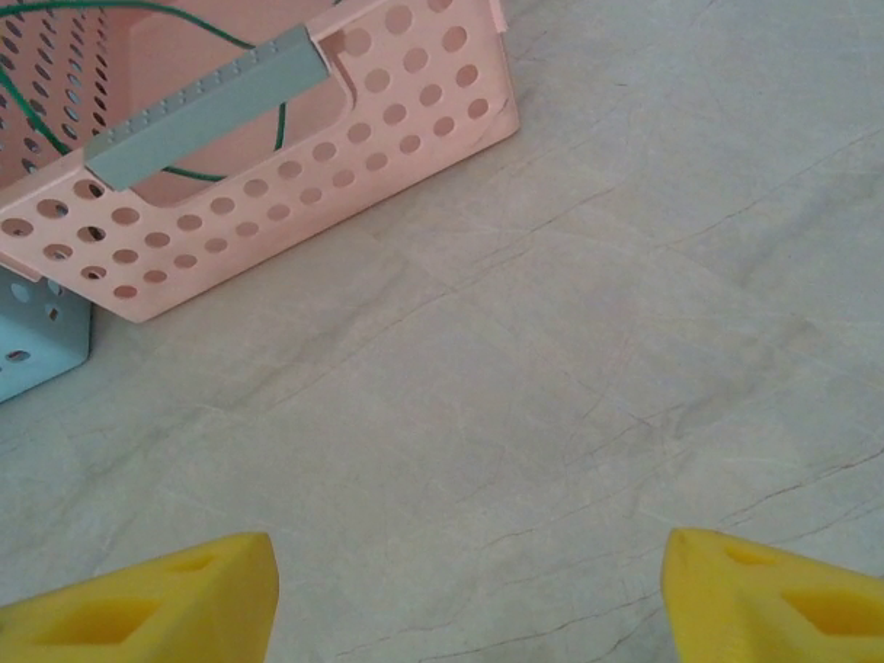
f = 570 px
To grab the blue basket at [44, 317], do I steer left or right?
left

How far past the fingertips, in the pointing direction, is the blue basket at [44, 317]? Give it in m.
about 0.149 m

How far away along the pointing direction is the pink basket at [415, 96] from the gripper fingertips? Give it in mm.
about 149 mm

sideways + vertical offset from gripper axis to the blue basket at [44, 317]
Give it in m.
0.176 m left, then 0.022 m down

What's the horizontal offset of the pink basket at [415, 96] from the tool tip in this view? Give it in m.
0.017 m left

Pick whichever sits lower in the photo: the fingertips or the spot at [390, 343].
the fingertips

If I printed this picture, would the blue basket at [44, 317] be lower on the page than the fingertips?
no

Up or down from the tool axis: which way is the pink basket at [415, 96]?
up

